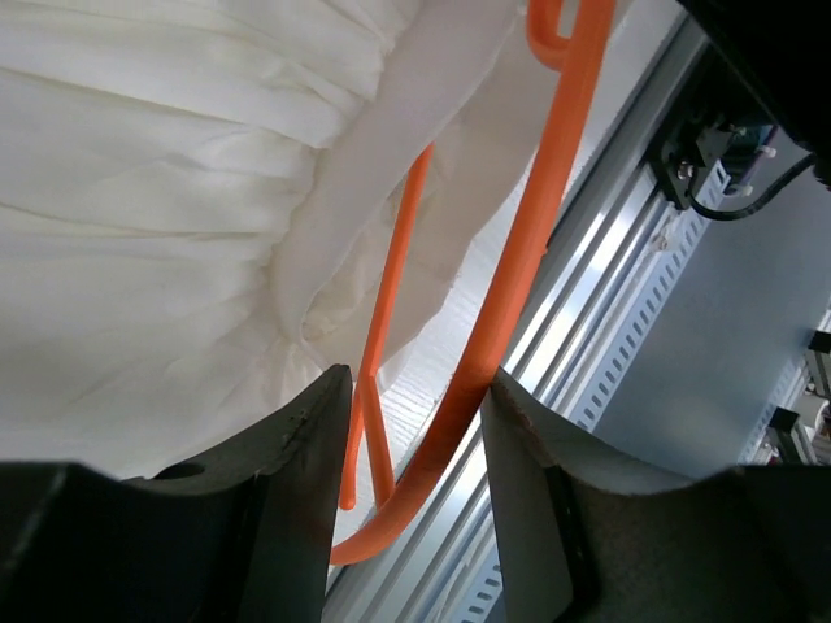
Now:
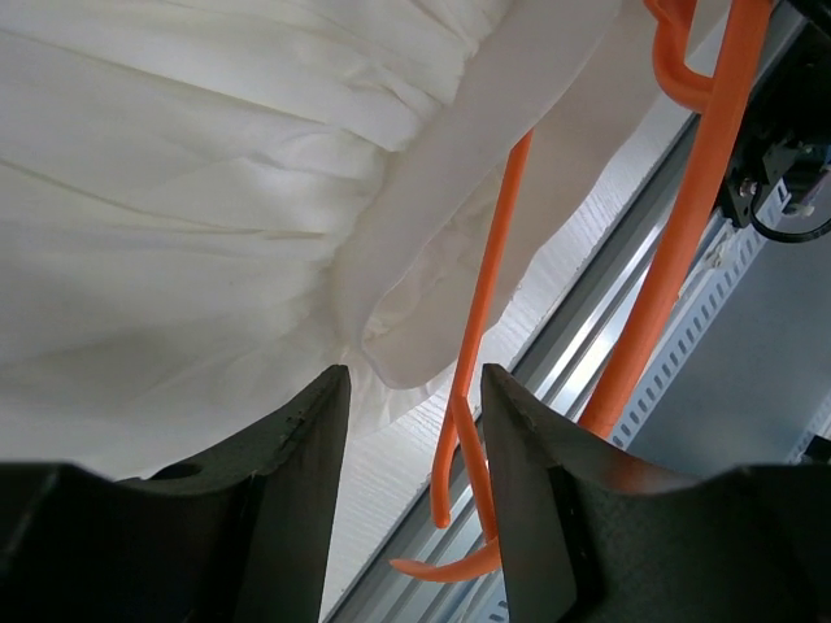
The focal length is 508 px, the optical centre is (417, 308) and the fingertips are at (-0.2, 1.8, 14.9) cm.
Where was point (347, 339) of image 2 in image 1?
[290, 336]
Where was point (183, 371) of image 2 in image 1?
[119, 376]
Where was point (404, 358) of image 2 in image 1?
[350, 353]
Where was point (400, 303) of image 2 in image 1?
[345, 299]
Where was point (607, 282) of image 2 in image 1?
[560, 264]
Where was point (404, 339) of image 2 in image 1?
[350, 334]
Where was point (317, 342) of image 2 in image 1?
[260, 341]
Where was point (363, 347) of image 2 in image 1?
[304, 343]
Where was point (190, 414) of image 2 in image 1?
[130, 418]
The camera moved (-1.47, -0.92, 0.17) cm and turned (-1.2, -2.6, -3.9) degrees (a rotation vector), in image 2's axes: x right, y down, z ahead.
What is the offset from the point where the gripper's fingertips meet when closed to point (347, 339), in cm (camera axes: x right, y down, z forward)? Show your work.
Same point in image 1: (290, 336)
Lens distortion: small
Corrected for the turn = (290, 336) rotated by (1.2, 2.6, 3.9) degrees = (313, 317)
Disparity in x = 313 - 347 = -34 px
Pixels from centre = 313 - 417 = -104 px
Depth = (focal length × move right - pixels from centre × move ahead) / disparity = (508 × (-1.47) - (-104) × 0.17) / (-34) = (-746.76 - (-17.68)) / (-34) = -729.08 / (-34) = 21.4 cm
Right of the camera = (x - centre x) × depth / focal length = (347 - 417) × 21.4 / 508 = -2.9 cm
Down from the camera = (y - centre y) × depth / focal length = (339 - 308) × 21.4 / 508 = 1.3 cm
From the fingertips = (right, down, depth) - fingertips = (-2.9, 1.3, 21.4) - (-0.2, 1.8, 14.9) = (-2.7, -0.5, 6.5) cm
Between the fingers? no
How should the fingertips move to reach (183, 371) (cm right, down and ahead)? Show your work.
Same point in image 1: (119, 376)
Lens distortion: small
Corrected for the turn = (119, 376) rotated by (1.2, 2.6, 3.9) degrees = (146, 345)
Disparity in x = 146 - 183 = -37 px
Pixels from centre = 146 - 417 = -271 px
Depth = (focal length × move right - pixels from centre × move ahead) / disparity = (508 × (-1.47) - (-271) × 0.17) / (-37) = (-746.76 - (-46.07)) / (-37) = -700.69 / (-37) = 18.9 cm
Right of the camera = (x - centre x) × depth / focal length = (183 - 417) × 18.9 / 508 = -8.7 cm
Down from the camera = (y - centre y) × depth / focal length = (371 - 308) × 18.9 / 508 = 2.3 cm
From the fingertips = (right, down, depth) - fingertips = (-8.7, 2.3, 18.9) - (-0.2, 1.8, 14.9) = (-8.5, 0.5, 4.0) cm
Between the fingers? no
